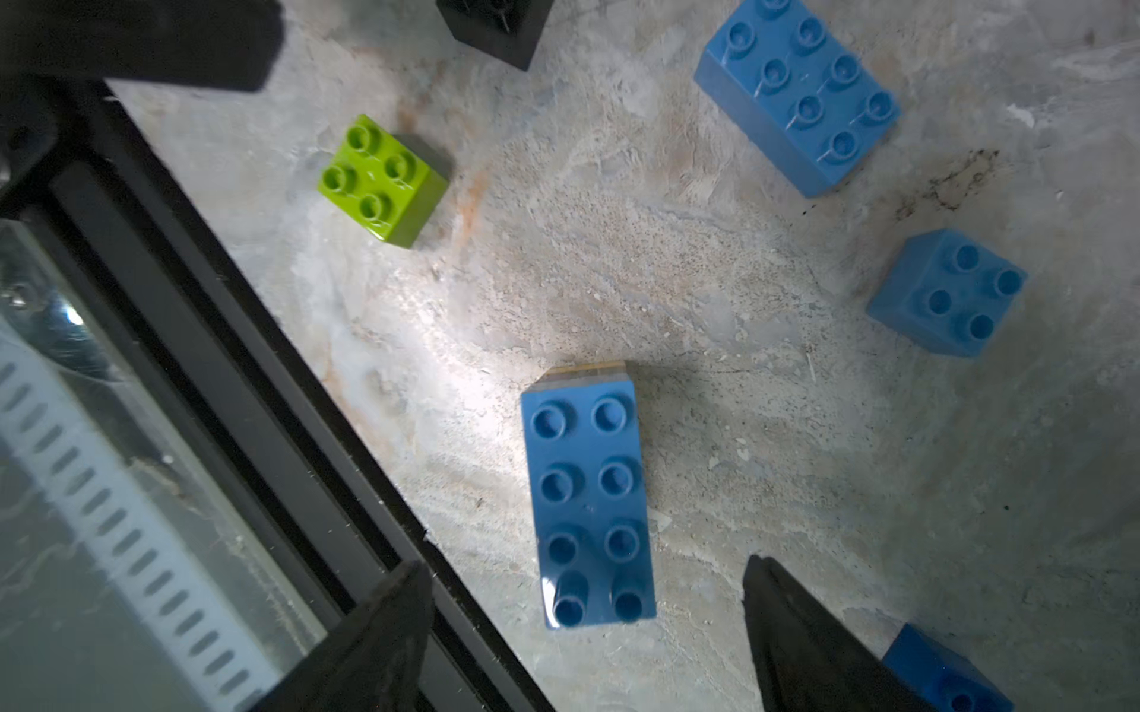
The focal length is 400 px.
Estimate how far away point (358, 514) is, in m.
0.177
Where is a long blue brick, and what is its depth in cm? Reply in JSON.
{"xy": [789, 85], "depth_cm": 13.4}
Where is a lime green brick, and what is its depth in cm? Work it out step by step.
Location: (377, 181)
Endpoints: (354, 219), (408, 150)
Size in pixels = sqrt((408 - 354)**2 + (219 - 150)**2) = 88 px
True size ~ 3.0 cm
Distance from the camera = focal length * true size / size in pixels = 400 * 3.0 / 88 = 13.6 cm
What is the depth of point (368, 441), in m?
0.173
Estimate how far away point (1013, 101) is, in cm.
14.8
